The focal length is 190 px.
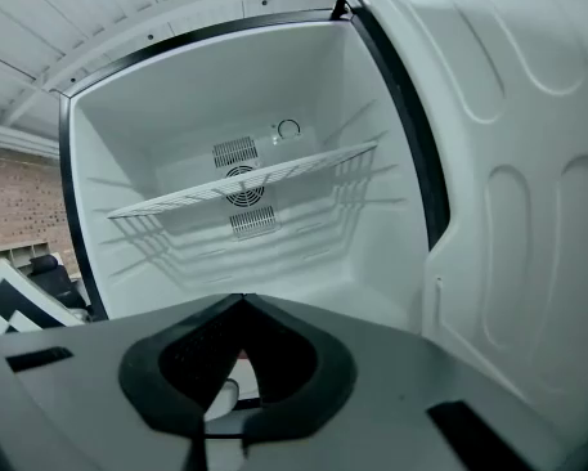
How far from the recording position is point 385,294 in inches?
12.72

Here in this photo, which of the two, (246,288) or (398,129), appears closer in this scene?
(398,129)

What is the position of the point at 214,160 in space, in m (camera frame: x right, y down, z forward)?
(-0.156, -0.149, 0.342)

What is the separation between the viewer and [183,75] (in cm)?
16.0

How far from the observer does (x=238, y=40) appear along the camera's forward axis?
144mm

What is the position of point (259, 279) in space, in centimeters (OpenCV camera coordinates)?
(-7.0, 9.5, 40.7)

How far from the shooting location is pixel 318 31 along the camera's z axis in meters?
0.16

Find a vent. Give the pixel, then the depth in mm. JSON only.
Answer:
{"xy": [234, 152], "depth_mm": 350}

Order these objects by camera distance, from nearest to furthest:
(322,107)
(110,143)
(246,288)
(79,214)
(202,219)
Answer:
(79,214) → (110,143) → (322,107) → (202,219) → (246,288)

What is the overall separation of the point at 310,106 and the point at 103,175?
379 mm

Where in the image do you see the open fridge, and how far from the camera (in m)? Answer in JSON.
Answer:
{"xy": [144, 156], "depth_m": 0.274}

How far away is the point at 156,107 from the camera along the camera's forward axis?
0.624ft

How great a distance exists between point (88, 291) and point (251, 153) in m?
0.35

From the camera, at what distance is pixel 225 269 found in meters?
0.39

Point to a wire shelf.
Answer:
(273, 179)

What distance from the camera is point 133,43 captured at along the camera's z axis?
863 mm

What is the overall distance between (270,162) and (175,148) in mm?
199

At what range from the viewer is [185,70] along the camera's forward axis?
154 mm

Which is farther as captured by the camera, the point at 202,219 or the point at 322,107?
the point at 202,219

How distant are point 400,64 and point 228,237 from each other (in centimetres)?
37.4
